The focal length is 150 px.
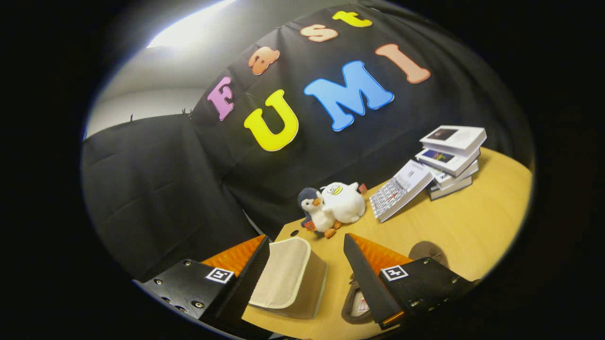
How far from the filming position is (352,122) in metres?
0.66

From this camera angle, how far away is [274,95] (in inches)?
28.22

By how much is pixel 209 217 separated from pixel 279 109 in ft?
2.82

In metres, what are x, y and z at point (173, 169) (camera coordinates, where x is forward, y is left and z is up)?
(0.714, 0.843, 0.045)

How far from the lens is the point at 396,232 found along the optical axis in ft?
1.29

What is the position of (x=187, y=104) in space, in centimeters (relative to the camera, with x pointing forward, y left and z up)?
(140.4, 161.6, 111.1)

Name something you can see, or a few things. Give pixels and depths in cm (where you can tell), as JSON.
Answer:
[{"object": "white bird", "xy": [345, 200], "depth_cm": 57.8}, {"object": "penguin", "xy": [315, 211], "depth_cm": 60.0}, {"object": "pale storage box", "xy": [289, 278]}, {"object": "wooden table", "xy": [472, 236]}, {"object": "dark shoe", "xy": [356, 304]}]

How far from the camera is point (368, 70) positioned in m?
0.52

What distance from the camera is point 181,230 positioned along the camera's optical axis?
2.037 ft

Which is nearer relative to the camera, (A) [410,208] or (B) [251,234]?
(A) [410,208]

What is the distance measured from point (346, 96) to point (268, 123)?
439 millimetres

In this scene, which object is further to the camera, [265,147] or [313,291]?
[265,147]

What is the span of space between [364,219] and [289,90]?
779 millimetres

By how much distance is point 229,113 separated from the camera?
847 millimetres

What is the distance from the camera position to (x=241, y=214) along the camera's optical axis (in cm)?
104.1

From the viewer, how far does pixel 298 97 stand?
0.69 metres

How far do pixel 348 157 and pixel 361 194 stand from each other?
219 millimetres

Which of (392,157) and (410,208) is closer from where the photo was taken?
(410,208)
